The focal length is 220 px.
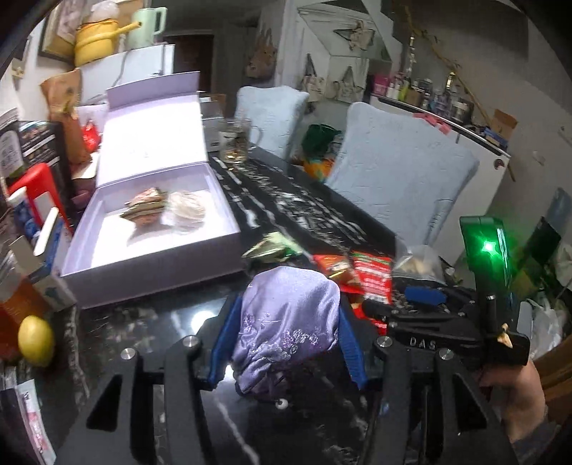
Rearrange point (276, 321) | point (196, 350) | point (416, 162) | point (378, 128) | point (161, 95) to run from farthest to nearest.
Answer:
point (378, 128) > point (416, 162) > point (161, 95) > point (276, 321) > point (196, 350)

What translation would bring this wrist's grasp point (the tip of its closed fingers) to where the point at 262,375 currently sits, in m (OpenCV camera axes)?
(-0.010, 0.026, -0.044)

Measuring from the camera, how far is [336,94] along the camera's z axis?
2.003 metres

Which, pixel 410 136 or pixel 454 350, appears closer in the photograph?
pixel 454 350

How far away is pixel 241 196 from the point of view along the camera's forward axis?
39.4cm

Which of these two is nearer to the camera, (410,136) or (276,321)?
(276,321)

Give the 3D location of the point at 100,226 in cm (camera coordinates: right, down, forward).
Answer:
(-31.2, -2.7, 27.5)

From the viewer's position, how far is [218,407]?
140 millimetres

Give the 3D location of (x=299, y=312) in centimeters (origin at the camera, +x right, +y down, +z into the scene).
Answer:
(0.7, 3.3, 9.8)

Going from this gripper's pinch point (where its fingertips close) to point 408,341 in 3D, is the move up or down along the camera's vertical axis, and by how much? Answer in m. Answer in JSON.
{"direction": "down", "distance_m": 0.038}

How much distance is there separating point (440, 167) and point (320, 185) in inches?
13.79

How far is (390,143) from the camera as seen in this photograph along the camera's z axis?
55.4 centimetres

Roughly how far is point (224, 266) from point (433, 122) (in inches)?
60.79

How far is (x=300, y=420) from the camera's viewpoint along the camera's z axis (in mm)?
139

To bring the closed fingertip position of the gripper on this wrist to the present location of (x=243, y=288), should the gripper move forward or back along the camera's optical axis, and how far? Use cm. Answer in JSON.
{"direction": "forward", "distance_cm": 11.1}

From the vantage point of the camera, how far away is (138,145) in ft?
1.052

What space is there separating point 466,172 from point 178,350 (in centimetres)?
63.2

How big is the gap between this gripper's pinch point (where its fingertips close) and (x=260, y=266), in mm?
143

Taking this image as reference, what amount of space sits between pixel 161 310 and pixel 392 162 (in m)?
0.646

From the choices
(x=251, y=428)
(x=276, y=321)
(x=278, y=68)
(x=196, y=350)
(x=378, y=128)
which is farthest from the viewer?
(x=278, y=68)

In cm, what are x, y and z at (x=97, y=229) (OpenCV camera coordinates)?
(-30.2, -2.0, 25.7)

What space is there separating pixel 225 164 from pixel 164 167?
19.4 cm

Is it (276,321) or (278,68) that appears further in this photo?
(278,68)

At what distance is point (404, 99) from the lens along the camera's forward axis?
47.50 inches

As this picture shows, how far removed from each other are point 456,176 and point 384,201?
22.9cm

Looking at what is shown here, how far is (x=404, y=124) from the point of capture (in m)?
0.533

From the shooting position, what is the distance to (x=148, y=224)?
0.300 meters
